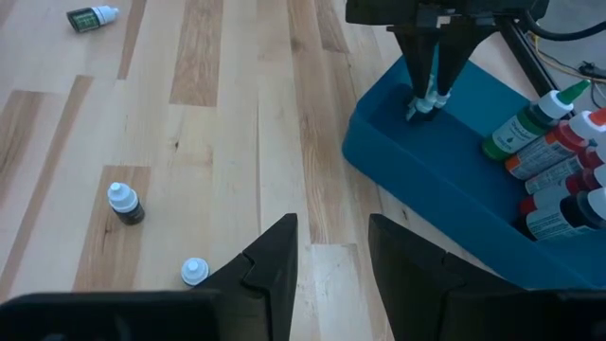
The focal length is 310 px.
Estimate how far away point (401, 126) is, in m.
0.372
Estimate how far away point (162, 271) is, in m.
0.233
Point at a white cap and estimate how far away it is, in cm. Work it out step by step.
Position in the image: (194, 269)
Edges: (181, 271), (208, 271)
Span in pixels = 208 - 181 = 27 px
True span ~ 1.8 cm
Depth = focal length * true span / span in pixels = 310 * 1.8 / 27 = 20.7 cm
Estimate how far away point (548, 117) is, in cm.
31.2
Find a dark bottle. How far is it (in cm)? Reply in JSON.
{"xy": [125, 204], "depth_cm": 21.7}
